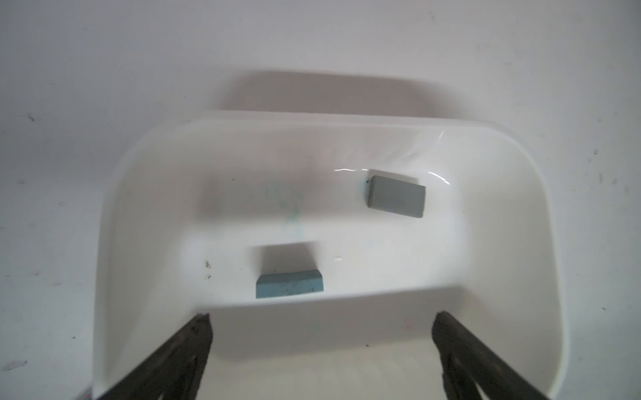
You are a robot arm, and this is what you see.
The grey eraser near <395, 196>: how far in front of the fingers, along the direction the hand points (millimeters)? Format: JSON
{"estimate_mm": 97}
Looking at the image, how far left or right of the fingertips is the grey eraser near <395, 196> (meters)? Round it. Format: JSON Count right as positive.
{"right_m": 0.06}
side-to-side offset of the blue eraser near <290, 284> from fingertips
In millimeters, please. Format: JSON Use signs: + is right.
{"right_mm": -18}
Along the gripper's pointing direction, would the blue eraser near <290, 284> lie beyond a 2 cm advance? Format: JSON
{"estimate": true}
